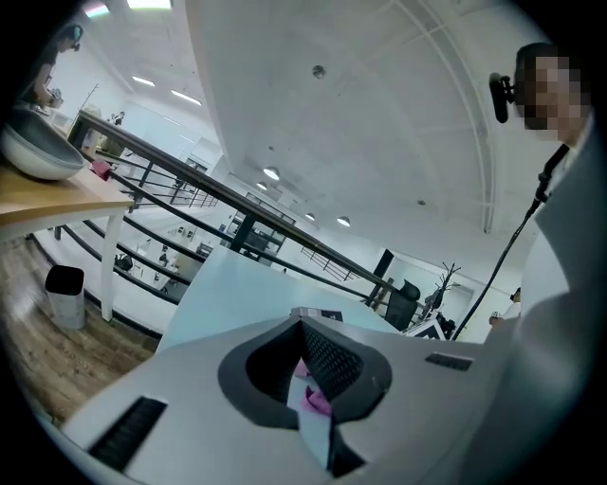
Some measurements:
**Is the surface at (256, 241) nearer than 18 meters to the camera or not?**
yep

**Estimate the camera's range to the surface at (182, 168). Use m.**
0.54

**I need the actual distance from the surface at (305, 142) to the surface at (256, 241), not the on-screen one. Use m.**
5.87

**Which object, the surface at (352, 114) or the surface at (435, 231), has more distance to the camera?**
surface at (435, 231)

